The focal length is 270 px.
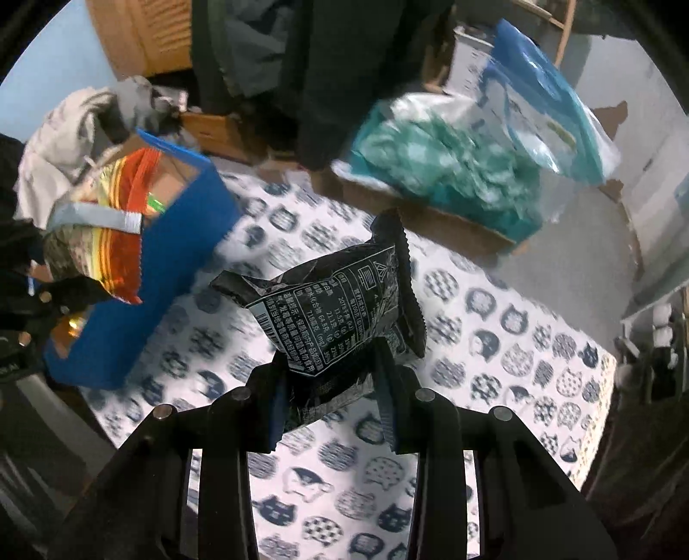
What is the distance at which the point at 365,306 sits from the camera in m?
0.106

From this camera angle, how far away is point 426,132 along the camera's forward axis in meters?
0.336

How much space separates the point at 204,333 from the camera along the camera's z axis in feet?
0.886

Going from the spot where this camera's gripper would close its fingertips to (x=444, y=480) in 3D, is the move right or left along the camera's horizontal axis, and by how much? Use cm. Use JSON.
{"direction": "right", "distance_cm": 2.3}

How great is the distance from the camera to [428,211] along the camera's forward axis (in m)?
0.420

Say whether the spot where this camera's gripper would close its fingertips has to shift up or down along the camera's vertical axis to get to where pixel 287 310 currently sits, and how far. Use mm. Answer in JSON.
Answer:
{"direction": "up", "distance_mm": 26}

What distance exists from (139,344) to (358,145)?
16.89 inches

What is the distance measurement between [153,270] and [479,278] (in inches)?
14.37

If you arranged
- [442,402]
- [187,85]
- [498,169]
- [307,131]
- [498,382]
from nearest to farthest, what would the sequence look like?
[442,402] → [498,382] → [498,169] → [307,131] → [187,85]

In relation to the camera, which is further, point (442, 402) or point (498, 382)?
point (498, 382)

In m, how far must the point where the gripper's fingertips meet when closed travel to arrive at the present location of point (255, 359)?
0.173

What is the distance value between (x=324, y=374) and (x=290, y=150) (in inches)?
31.33

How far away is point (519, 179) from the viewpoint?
29.0cm

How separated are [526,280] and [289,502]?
2.826 feet

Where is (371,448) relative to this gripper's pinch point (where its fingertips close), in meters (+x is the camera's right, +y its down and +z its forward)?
(0.039, 0.141, 0.107)

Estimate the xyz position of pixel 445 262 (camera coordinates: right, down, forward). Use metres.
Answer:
(0.130, -0.018, 0.291)

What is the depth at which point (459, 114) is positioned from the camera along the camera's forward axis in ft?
1.312

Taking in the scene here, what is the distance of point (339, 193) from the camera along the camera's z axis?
505 mm

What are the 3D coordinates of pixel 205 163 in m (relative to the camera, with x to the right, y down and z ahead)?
(-0.134, -0.121, 0.237)

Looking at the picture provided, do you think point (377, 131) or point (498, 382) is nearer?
point (498, 382)

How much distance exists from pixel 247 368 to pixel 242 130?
0.776 m

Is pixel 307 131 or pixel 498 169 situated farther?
pixel 307 131

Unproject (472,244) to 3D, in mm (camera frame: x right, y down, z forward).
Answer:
(263, -65, 454)

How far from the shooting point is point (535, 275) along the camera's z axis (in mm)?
700

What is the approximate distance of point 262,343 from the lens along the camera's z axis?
27.7 cm

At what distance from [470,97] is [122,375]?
0.821m

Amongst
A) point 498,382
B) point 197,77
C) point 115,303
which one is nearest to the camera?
point 115,303
